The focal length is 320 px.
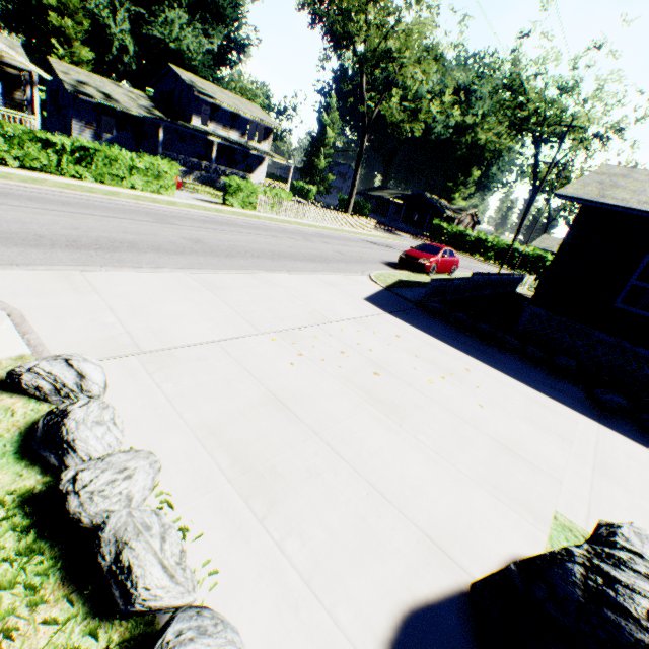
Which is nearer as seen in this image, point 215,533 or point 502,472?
point 215,533

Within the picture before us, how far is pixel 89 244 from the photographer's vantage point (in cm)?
811

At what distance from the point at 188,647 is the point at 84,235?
9796mm

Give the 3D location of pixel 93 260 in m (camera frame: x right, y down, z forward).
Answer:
(-5.16, -1.44, 7.25)

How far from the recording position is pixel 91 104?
2766 cm

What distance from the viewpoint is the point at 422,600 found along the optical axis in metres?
2.66

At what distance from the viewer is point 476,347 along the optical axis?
8992 mm

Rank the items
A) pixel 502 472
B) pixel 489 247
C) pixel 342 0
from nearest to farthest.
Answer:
pixel 502 472
pixel 342 0
pixel 489 247

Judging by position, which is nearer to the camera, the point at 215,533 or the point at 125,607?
the point at 125,607

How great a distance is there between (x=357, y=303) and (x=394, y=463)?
611 centimetres

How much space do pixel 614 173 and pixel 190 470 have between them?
1637 cm

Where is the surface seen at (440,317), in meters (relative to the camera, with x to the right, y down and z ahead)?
(3.87, -0.22, 10.80)

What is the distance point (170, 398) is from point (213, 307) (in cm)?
293

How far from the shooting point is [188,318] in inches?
233

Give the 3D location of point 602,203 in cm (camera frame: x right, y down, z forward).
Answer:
(758, -330, 884)

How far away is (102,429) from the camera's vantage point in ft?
9.73

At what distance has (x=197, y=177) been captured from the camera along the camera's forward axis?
104 ft

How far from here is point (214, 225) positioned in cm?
1487

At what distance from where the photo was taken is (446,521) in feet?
11.3

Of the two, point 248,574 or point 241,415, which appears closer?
point 248,574

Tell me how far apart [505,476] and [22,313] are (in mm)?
7065

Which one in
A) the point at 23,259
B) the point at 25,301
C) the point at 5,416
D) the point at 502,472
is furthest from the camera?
the point at 23,259

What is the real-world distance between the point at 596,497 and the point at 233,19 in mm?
63165
